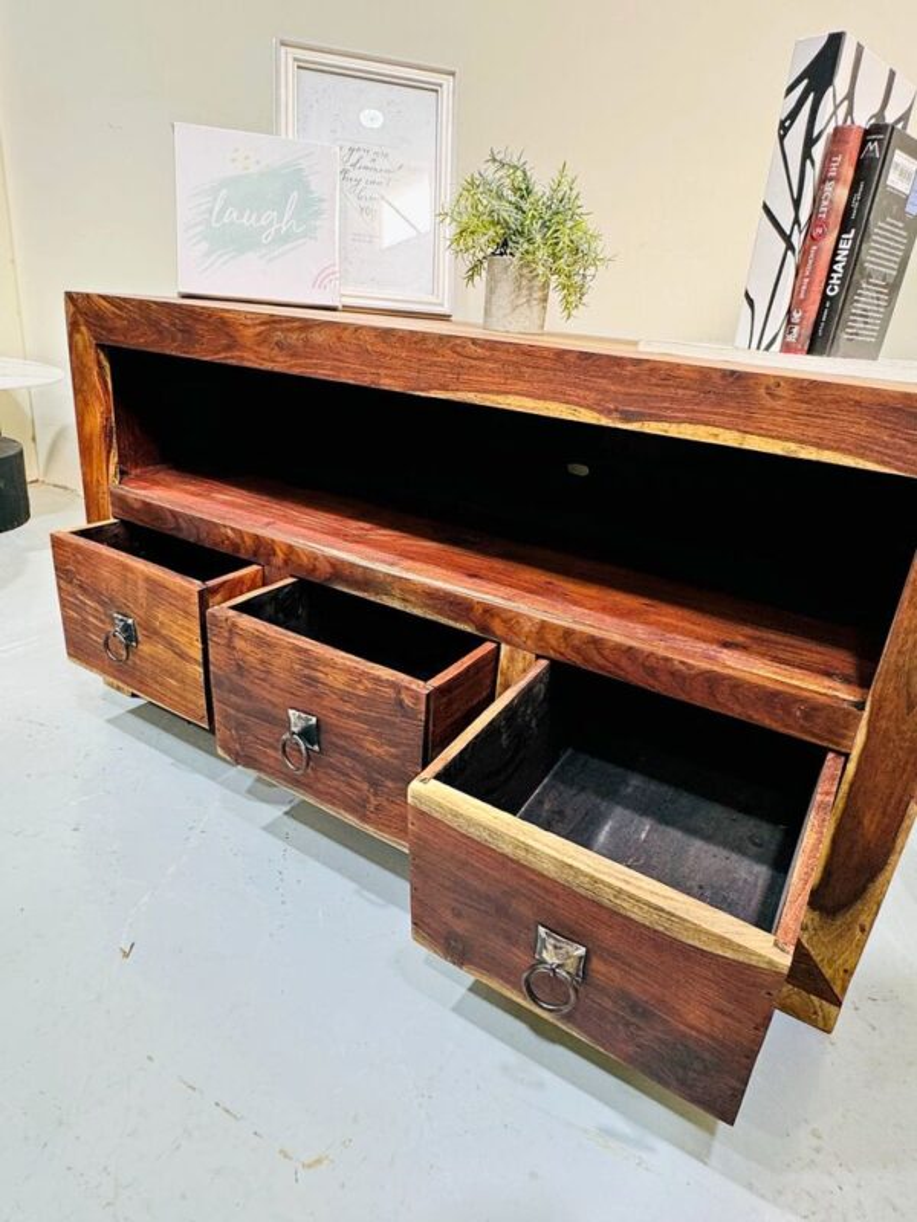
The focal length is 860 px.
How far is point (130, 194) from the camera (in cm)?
163.7
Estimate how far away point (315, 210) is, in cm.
108.5
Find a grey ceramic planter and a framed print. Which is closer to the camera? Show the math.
Grey ceramic planter: at (514, 297), depth ~ 92.2 cm
Framed print: at (378, 167), depth ~ 119.5 cm
Depths: 92.2 < 119.5
Closer: grey ceramic planter
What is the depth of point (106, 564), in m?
0.983
